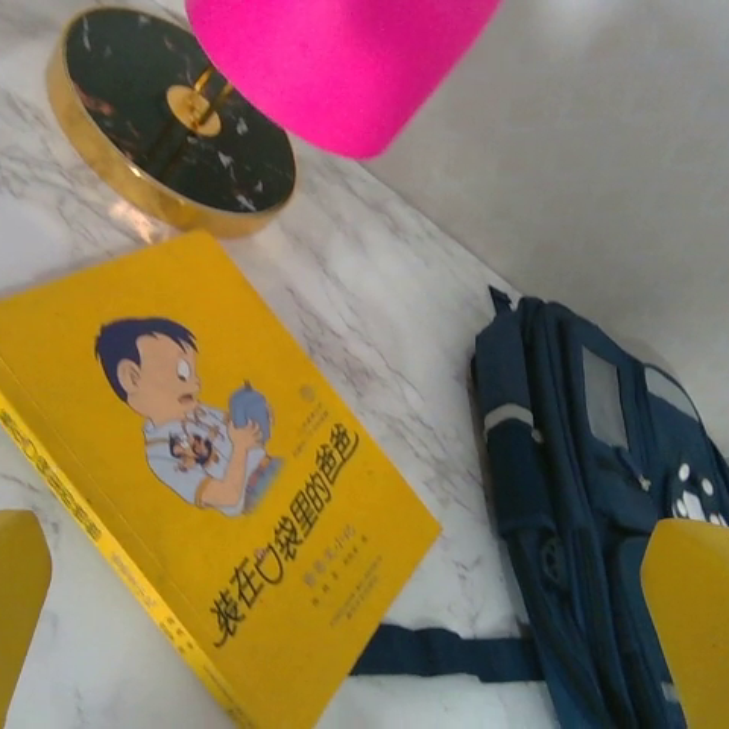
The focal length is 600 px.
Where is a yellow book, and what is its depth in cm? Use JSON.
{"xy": [145, 378], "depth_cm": 25.6}
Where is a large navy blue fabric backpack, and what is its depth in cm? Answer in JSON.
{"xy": [603, 451], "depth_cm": 44.4}
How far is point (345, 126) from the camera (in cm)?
18.5
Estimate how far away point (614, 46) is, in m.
0.409
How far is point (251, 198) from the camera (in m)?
0.351
